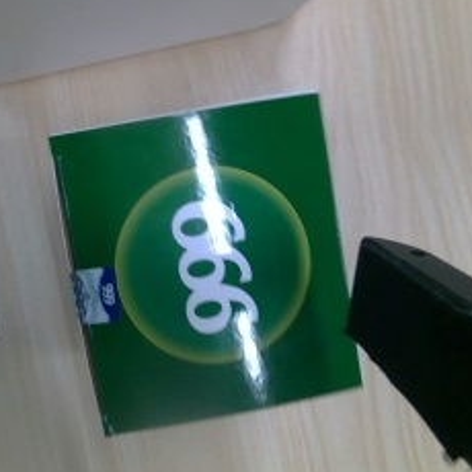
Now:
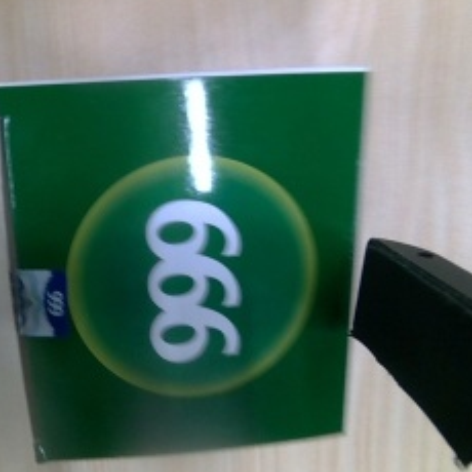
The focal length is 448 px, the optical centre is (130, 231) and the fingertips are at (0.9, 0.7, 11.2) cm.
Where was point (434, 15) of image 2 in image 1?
[382, 53]
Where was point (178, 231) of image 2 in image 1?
[195, 225]
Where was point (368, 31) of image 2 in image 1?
[331, 71]
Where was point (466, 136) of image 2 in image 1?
[434, 143]
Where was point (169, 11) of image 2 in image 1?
[167, 78]
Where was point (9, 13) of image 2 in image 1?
[42, 96]
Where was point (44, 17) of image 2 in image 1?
[70, 95]
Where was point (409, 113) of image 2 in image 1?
[380, 131]
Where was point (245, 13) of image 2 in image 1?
[228, 71]
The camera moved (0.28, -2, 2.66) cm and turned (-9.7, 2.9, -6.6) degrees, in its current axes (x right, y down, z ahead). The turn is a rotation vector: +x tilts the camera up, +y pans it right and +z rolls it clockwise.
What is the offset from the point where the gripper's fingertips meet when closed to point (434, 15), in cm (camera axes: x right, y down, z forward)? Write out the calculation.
Same point in image 1: (382, 53)
Lens distortion: small
Without the rotation = (382, 53) rotated by (9.7, -2.9, 6.6) degrees = (396, -3)
Parallax in x = 396 - 434 = -38 px
Pixels from centre = 396 - 130 = 266 px
Depth = (focal length × move right - pixels from centre × move ahead) / parallax = (448 × 0.28 - 266 × 2.66) / (-38) = (125.44 - 707.56) / (-38) = -582.12 / (-38) = 15.3 cm
Right of the camera ≈ 10.5 cm
Down from the camera ≈ -7.5 cm
Offset = (right, down, depth) - fingertips = (10.5, -7.5, 15.3) - (0.9, 0.7, 11.2) = (9.6, -8.2, 4.1) cm
Would closing now pinch that exact spot? no
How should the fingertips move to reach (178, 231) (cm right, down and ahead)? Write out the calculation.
Same point in image 1: (195, 225)
Lens distortion: small
Without the rotation = (195, 225) rotated by (9.7, -2.9, 6.6) degrees = (177, 155)
Parallax in y = 155 - 231 = -76 px
Pixels from centre = 155 - 231 = -76 px
Depth = (focal length × move down - pixels from centre × move ahead) / parallax = (448 × (-2) - (-76) × 2.66) / (-76) = (-896 - (-202.16)) / (-76) = -693.84 / (-76) = 9.1 cm
Right of the camera = (x - centre x) × depth / focal length = (178 - 130) × 9.1 / 448 = 1.0 cm
Down from the camera = (y - centre y) × depth / focal length = (231 - 231) × 9.1 / 448 = 0.0 cm
Offset = (right, down, depth) - fingertips = (1.0, 0.0, 9.1) - (0.9, 0.7, 11.2) = (0.1, -0.7, -2.1) cm
Would closing now pinch that exact spot? maybe
